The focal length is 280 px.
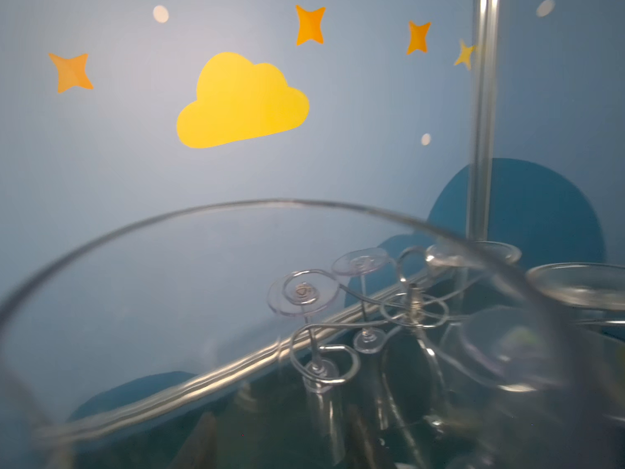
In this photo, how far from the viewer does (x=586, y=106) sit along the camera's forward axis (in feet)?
2.03

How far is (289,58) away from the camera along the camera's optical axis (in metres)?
0.53

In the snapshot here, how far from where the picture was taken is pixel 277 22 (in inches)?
19.77

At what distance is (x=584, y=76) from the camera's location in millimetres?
613

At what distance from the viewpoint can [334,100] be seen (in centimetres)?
58.5

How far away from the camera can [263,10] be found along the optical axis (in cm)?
48.7

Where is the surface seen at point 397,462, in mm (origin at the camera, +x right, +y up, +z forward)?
(78, -200, 257)

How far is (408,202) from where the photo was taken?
74.0 centimetres

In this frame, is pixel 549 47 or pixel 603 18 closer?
pixel 603 18

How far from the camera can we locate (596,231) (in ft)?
2.10

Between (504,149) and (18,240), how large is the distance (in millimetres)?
993

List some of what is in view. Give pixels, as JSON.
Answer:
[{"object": "clear wine glass", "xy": [143, 330]}]

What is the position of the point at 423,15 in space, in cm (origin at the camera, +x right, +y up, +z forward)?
(21.8, 41.2, 64.6)

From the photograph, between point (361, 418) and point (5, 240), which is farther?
point (5, 240)

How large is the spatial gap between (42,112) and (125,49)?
0.14 m

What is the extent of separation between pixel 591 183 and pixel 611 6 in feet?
0.89

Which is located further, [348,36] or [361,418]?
[348,36]

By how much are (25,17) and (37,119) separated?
114mm
